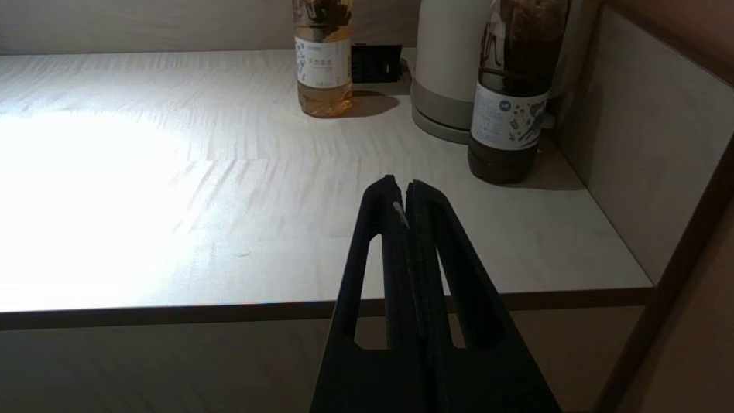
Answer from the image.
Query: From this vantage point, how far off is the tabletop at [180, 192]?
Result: Measured from the camera, the tabletop at [180, 192] is 46.5 cm away.
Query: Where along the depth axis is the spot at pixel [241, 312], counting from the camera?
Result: Looking through the camera, the spot at pixel [241, 312] is about 36.0 cm away.
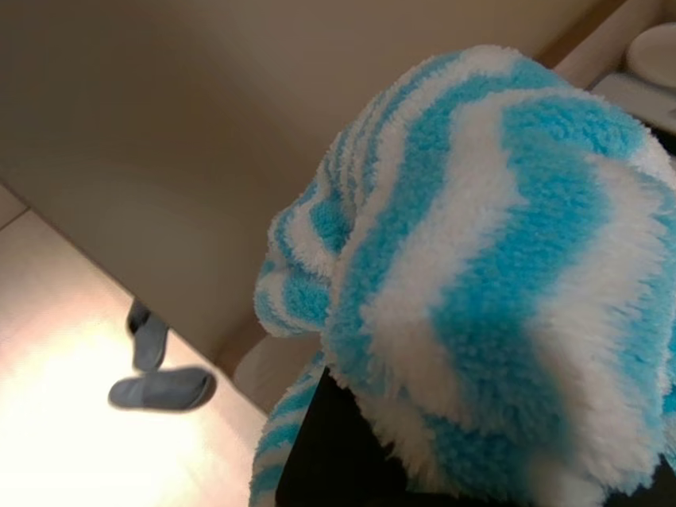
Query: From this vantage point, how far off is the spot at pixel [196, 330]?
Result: Measured from the camera, the spot at pixel [196, 330] is 28.5 cm away.
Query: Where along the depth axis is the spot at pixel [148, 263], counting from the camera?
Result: Looking through the camera, the spot at pixel [148, 263] is about 24.3 cm away.
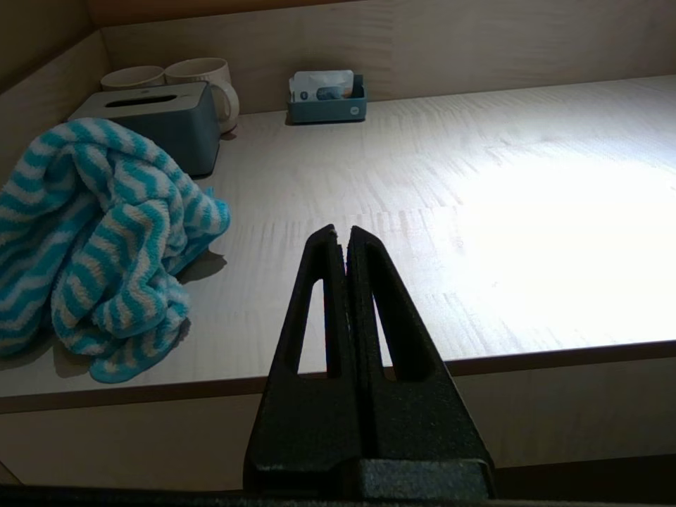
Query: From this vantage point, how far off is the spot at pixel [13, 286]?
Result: Measured from the camera, the spot at pixel [13, 286] is 31.2 cm away.
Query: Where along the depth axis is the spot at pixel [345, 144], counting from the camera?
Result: Looking through the camera, the spot at pixel [345, 144] is about 62.1 cm away.
